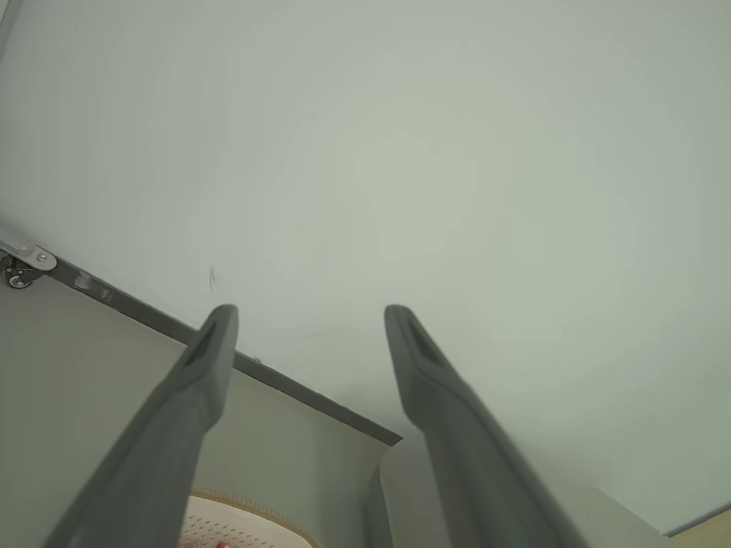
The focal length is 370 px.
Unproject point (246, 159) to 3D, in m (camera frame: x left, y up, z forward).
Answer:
(0.203, 0.197, 0.613)

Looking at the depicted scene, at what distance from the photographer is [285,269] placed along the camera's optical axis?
2.392 ft

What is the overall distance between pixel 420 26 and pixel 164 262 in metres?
0.603

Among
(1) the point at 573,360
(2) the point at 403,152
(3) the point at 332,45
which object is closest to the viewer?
(3) the point at 332,45

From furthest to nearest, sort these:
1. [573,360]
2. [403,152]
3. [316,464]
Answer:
[573,360], [316,464], [403,152]

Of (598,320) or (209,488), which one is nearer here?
(209,488)

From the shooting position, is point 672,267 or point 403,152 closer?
point 403,152

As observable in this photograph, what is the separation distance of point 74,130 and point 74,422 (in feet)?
1.522

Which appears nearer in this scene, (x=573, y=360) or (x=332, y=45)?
(x=332, y=45)

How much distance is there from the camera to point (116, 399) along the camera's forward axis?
1.903ft

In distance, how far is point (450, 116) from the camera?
2.069ft

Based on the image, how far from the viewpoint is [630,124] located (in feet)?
2.239

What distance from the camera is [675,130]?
2.295 ft

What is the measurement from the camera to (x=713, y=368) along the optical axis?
105.1cm

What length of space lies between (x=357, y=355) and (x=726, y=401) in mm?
1096

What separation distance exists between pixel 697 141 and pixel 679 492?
1.341m

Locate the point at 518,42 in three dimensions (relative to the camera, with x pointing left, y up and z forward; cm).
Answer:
(-23.8, 36.1, 59.0)

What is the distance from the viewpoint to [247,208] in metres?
0.657

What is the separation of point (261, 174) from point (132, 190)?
0.232m

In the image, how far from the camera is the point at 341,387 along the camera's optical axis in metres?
0.916

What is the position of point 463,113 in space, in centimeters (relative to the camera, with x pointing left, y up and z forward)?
(-16.2, 26.7, 63.2)

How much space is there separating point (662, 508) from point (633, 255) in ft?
4.067

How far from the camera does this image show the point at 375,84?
1.936 feet
